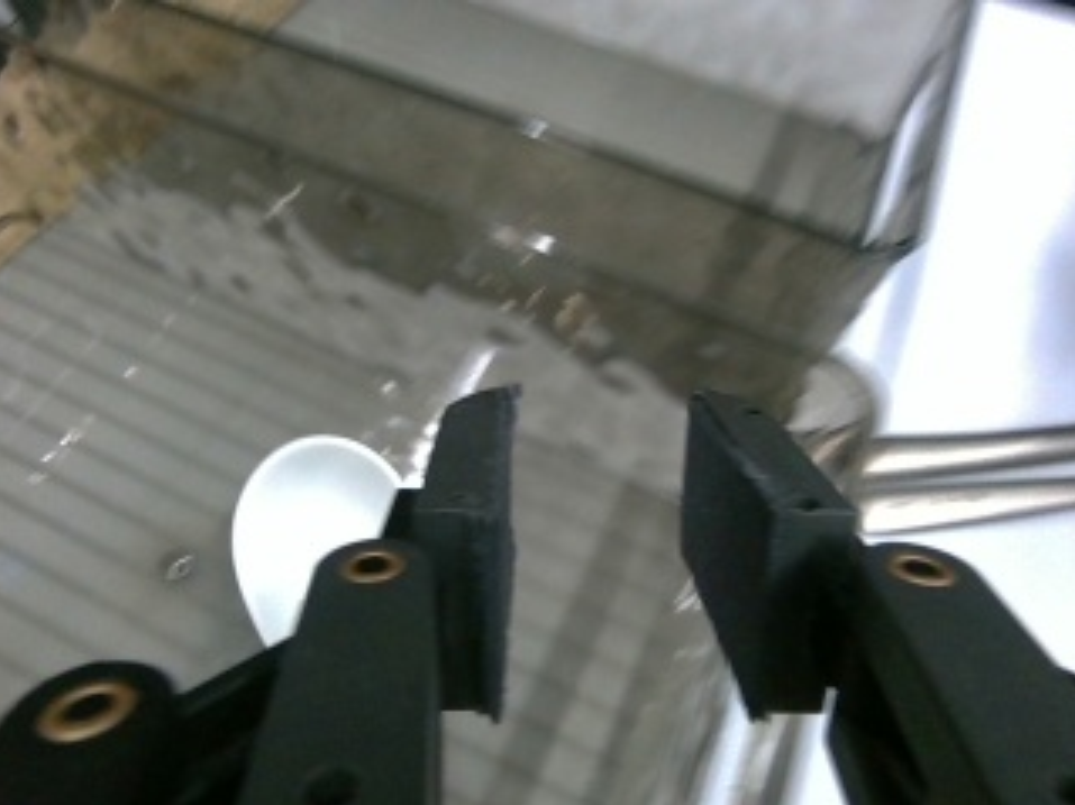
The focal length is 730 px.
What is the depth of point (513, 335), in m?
0.17
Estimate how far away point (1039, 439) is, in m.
0.22
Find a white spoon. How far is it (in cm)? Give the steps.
Position in the image: (318, 493)
Opposite edges: (239, 588), (365, 447)
Span in pixels = sqrt((365 - 239)^2 + (588 - 447)^2) = 189 px
Physical span ≈ 4.2 cm
Depth = focal length * physical span / span in pixels = 730 * 4.2 / 189 = 16.2 cm
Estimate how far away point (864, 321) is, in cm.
24.0
